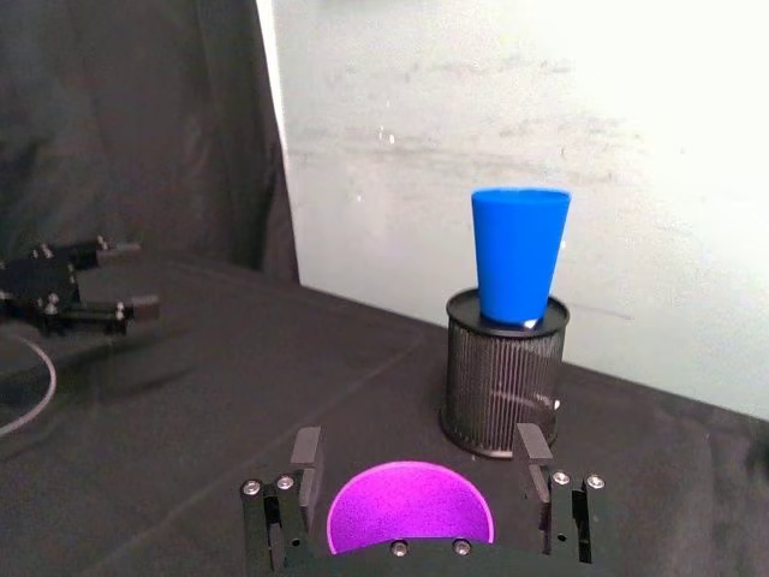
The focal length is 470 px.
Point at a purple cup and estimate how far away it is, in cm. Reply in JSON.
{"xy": [401, 499], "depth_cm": 22.5}
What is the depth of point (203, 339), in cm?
51.9
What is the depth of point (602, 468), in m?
0.322
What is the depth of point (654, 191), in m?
0.605
